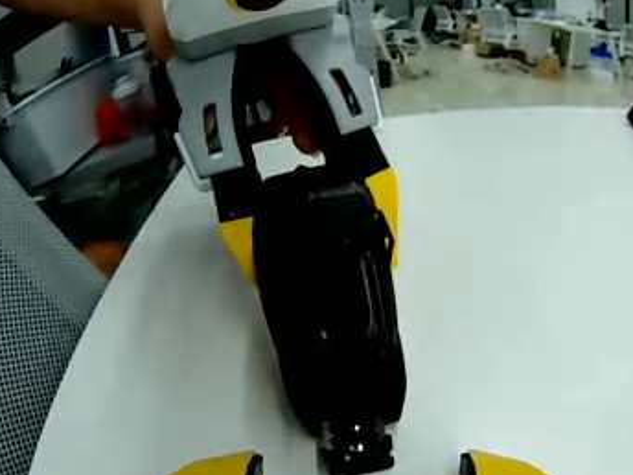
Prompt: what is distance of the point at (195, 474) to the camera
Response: ~8.6cm

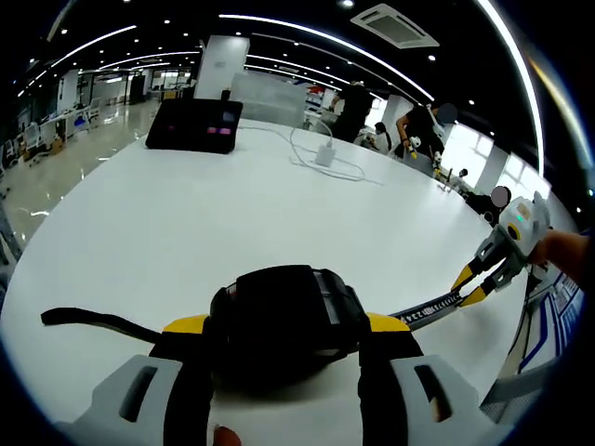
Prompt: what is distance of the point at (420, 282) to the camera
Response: ~23.6cm

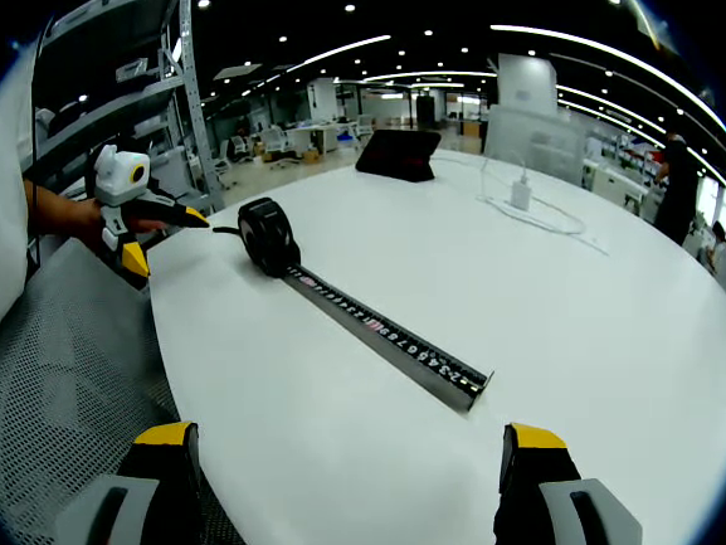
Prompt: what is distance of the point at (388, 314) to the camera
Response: ~23.1cm

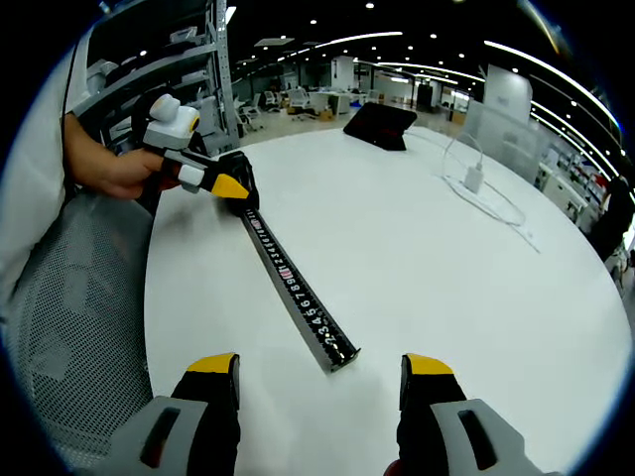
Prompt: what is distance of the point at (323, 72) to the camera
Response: ~425.9cm

